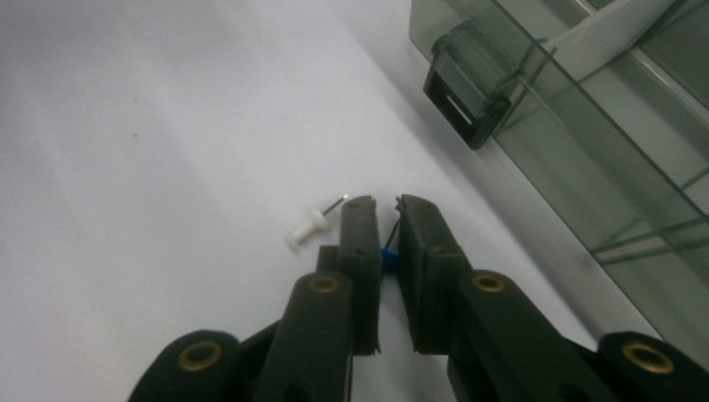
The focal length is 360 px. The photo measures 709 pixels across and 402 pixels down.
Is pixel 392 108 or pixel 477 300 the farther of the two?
pixel 392 108

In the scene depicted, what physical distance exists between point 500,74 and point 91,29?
0.16m

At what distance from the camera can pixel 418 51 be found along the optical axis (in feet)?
0.43

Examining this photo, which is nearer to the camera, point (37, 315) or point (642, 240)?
point (642, 240)

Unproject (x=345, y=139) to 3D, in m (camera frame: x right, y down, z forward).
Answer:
(-0.003, -0.021, 0.125)

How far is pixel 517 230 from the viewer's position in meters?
0.11

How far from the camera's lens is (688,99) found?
0.12 m

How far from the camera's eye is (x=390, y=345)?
0.11 m

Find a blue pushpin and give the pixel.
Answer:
(387, 257)

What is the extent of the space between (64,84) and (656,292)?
20.4 centimetres

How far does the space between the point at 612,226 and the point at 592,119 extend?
0.03 metres

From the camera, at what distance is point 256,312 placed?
0.364 feet

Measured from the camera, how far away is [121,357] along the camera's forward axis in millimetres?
110

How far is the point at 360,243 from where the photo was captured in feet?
0.25

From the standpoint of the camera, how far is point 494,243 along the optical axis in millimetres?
113

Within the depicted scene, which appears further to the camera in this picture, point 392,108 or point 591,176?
point 392,108

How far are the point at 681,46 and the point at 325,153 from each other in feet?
0.39

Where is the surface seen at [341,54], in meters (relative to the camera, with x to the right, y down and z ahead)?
(-0.004, -0.055, 0.135)
